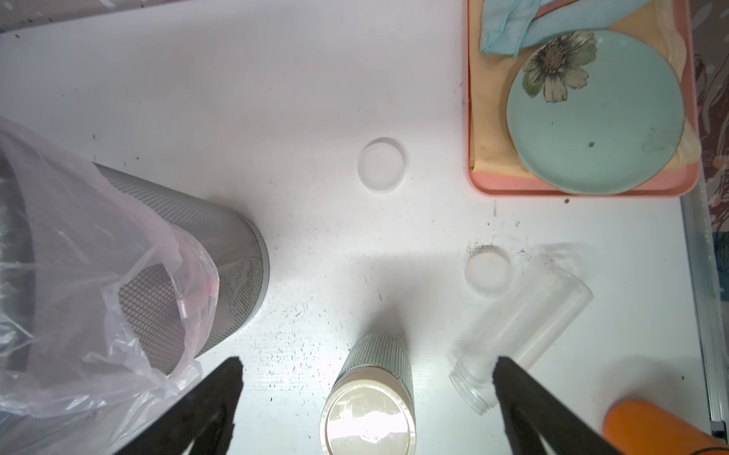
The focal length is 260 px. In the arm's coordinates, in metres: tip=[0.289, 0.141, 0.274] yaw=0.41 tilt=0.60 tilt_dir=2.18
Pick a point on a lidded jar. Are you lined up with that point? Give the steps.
Lidded jar: pixel (371, 397)
Spot straight below the gripper: (392, 289)
Offset right in the picture: about -0.013 m
Offset up in the picture: about -0.066 m
Picture right, in the arm's axes = (cos(yaw), sin(yaw)) = (cos(0.41), sin(0.41)) = (0.917, 0.399)
Picture up, in the arm's axes = (-sin(yaw), cos(yaw)) = (-0.399, 0.917)
Move = offset right * picture right + offset up * picture up = -0.013 * (0.917, 0.399) + (-0.066) * (-0.399, 0.917) = (0.014, -0.066) m
Goal = tip + move = (0.289, 0.141) + (0.014, -0.066) = (0.303, 0.075) m
Distance to move = sqrt(0.014^2 + (-0.066)^2) = 0.067 m
Lined up (within 0.02 m)? 0.067 >= 0.02, so no
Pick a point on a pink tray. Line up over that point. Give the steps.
Pink tray: pixel (507, 185)
Spot straight below the gripper: (392, 289)
Offset right in the picture: about 0.154 m
Offset up in the picture: about 0.131 m
Picture right, in the arm's axes = (cos(yaw), sin(yaw)) = (cos(0.41), sin(0.41)) = (0.917, 0.399)
Picture up, in the arm's axes = (-sin(yaw), cos(yaw)) = (-0.399, 0.917)
Move = offset right * picture right + offset up * picture up = 0.154 * (0.917, 0.399) + 0.131 * (-0.399, 0.917) = (0.089, 0.182) m
Goal = tip + move = (0.289, 0.141) + (0.089, 0.182) = (0.378, 0.323) m
Distance to move = sqrt(0.089^2 + 0.182^2) = 0.203 m
Already lined up (within 0.02 m)? 0.203 >= 0.02, so no
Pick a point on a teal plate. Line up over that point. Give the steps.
Teal plate: pixel (595, 118)
Spot straight below the gripper: (392, 289)
Offset right in the picture: about 0.259 m
Offset up in the picture: about 0.206 m
Picture right, in the arm's axes = (cos(yaw), sin(yaw)) = (cos(0.41), sin(0.41)) = (0.917, 0.399)
Picture up, in the arm's axes = (-sin(yaw), cos(yaw)) = (-0.399, 0.917)
Move = offset right * picture right + offset up * picture up = 0.259 * (0.917, 0.399) + 0.206 * (-0.399, 0.917) = (0.155, 0.292) m
Goal = tip + move = (0.289, 0.141) + (0.155, 0.292) = (0.444, 0.433) m
Distance to move = sqrt(0.155^2 + 0.292^2) = 0.331 m
Already lined up (within 0.02 m)? 0.331 >= 0.02, so no
